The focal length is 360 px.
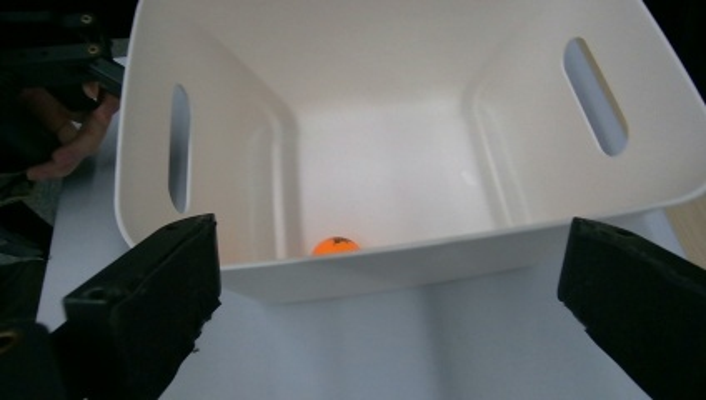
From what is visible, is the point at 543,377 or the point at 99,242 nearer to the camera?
the point at 543,377

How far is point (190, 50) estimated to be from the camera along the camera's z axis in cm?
22.5

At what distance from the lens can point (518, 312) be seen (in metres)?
0.266

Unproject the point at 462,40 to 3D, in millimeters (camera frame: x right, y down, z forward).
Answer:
(87, -126, 283)

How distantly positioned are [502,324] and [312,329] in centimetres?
13.9

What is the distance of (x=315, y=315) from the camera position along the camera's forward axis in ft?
0.878

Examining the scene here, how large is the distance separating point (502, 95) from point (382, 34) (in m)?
0.118

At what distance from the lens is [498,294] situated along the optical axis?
272 millimetres

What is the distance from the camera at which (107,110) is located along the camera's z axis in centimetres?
24.3

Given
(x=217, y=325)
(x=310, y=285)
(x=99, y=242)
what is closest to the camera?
(x=310, y=285)

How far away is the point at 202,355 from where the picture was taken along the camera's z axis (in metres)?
0.258

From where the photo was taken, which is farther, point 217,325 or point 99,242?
point 99,242

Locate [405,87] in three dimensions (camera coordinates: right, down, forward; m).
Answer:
(0.048, -0.101, 0.320)

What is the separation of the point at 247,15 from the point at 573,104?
226 mm

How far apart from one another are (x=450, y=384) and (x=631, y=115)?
200 mm

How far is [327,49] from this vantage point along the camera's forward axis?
275mm

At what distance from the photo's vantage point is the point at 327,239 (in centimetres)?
28.8
